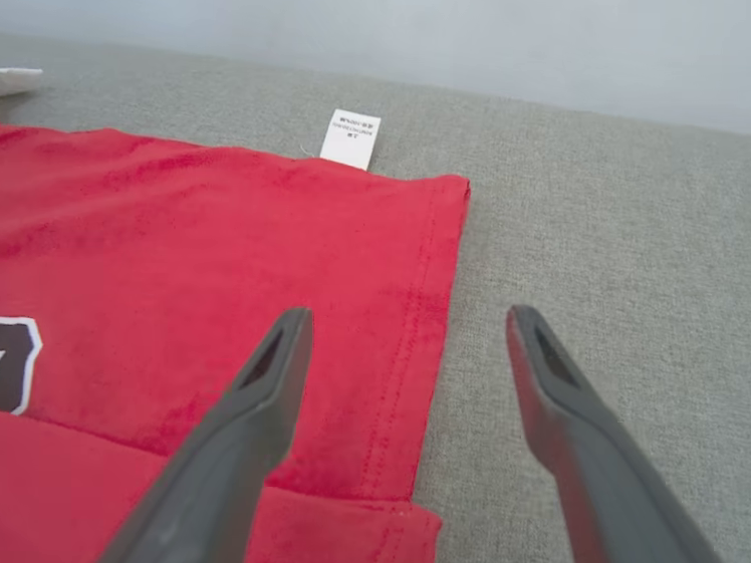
Which horizontal direction does the garment at x=47, y=276 take toward the small white label at x=350, y=130 in this image, right or left?
A. left
B. right
B
I need to know whether the small white label at x=350, y=130 is too wide for fingers that open to 5 cm. Is it?
A. No
B. Yes
A
Starting from the garment at x=47, y=276, which way in the image do you go to reach the small white label at x=350, y=130: up or down?
A. up
B. down
A
